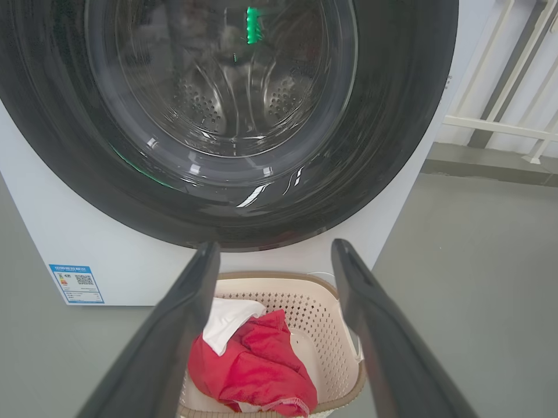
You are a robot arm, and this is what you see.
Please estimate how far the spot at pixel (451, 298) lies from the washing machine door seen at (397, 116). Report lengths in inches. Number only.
26.6

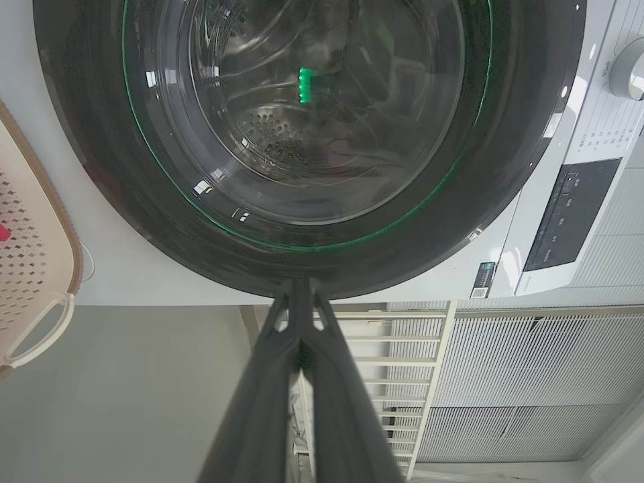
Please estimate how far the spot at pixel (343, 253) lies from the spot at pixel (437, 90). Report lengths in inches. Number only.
8.6

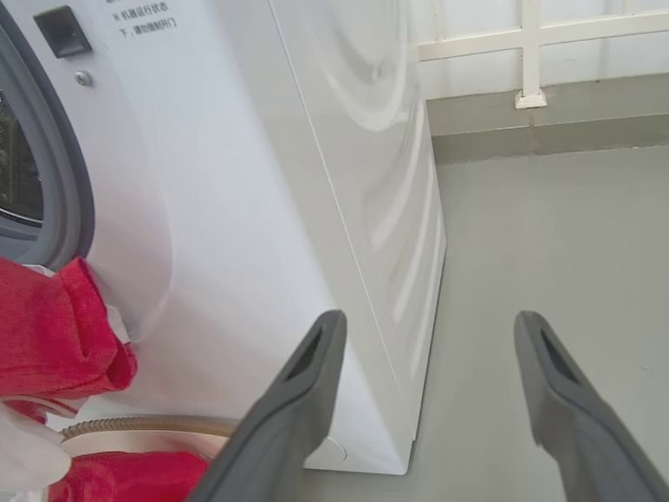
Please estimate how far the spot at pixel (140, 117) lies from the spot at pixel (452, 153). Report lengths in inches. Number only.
39.7

